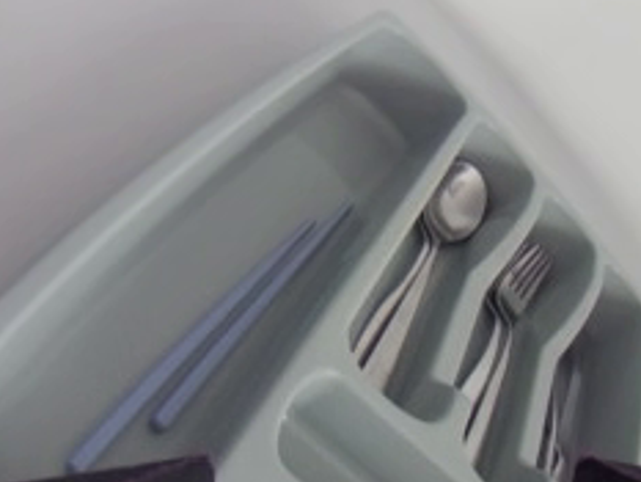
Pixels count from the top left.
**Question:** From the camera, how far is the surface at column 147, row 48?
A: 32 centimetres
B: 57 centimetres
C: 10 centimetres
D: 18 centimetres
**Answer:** A

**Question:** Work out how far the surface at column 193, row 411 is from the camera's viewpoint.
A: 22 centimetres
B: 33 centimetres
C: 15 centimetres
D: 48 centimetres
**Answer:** A

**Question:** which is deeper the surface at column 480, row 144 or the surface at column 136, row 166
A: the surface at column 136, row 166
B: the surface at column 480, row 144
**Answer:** B

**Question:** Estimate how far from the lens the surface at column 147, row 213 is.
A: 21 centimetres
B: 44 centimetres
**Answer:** A

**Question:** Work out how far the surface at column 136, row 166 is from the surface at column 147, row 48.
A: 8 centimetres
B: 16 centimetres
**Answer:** A

